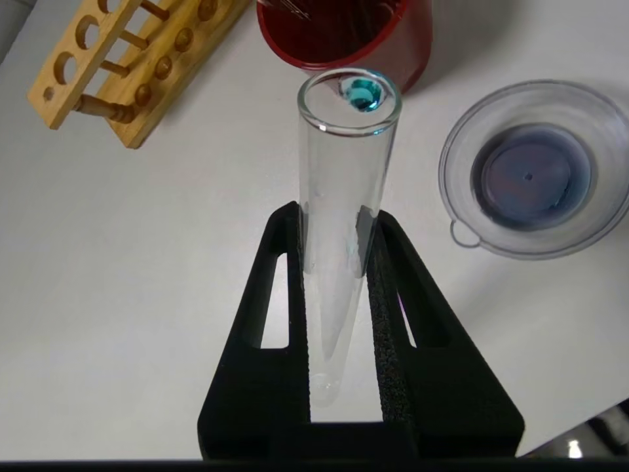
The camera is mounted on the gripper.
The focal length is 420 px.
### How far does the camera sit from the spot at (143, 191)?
Approximately 14.5 inches.

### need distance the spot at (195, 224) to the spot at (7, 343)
Approximately 11.9 inches.

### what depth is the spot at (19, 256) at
Approximately 17.5 inches.

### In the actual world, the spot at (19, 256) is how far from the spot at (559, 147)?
Approximately 20.0 inches.

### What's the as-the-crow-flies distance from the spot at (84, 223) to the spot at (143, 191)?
Approximately 3.3 inches.

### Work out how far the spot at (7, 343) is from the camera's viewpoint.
Approximately 18.1 inches.

